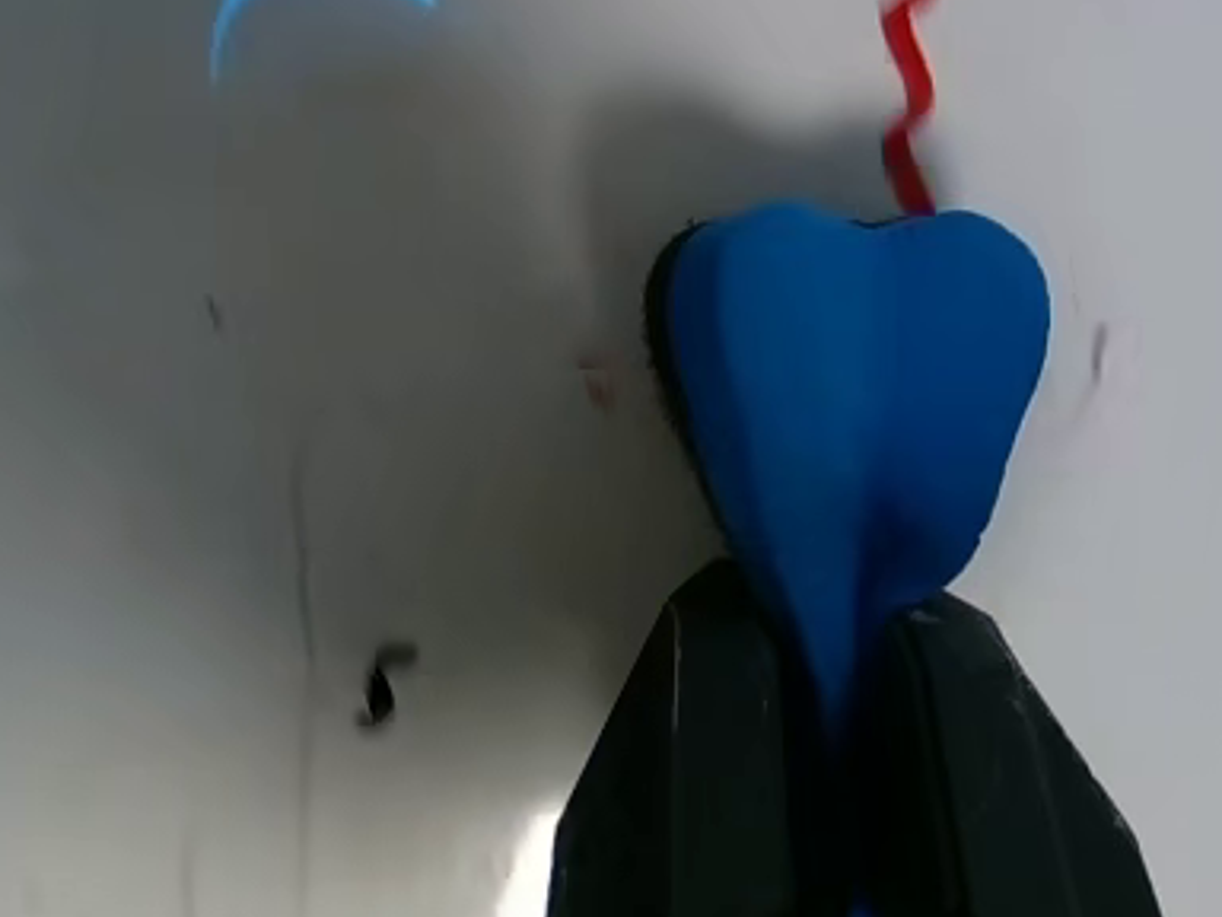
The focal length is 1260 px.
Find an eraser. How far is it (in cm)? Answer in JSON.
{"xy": [860, 396], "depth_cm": 10.9}
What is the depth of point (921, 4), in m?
0.125
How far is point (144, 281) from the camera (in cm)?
10.7
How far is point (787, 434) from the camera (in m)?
0.108
